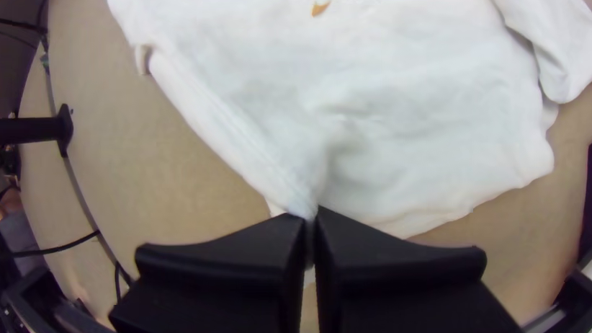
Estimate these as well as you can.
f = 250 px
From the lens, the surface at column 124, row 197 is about 7.3 inches away.
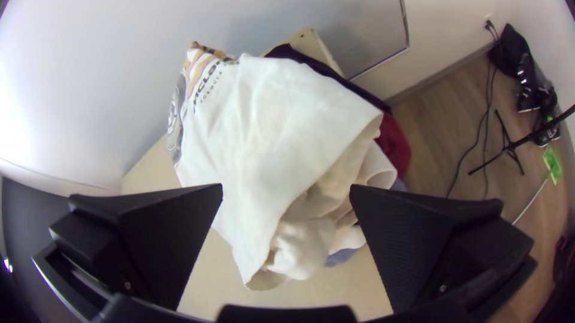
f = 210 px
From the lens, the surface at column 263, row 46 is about 19.6 inches away.
